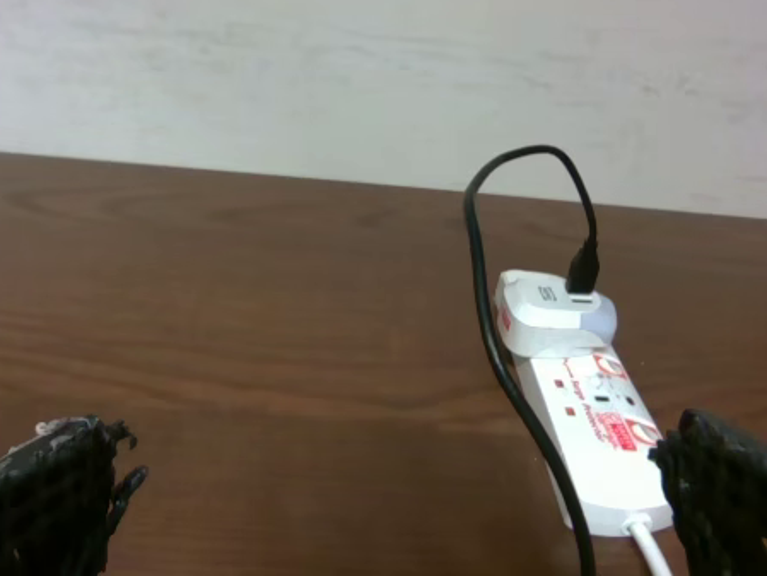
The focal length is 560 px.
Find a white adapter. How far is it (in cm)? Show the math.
Location: (557, 325)
Opposite edges: (540, 273), (633, 534)
Apparent size = √((633 − 540)² + (534 − 273)²) = 277 px
True size ≈ 15.8 cm
Distance = focal length × true size / apparent size = 560 × 15.8 / 277 = 31.9 cm
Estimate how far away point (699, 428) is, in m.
0.083
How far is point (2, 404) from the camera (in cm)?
31.2
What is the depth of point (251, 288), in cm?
42.9
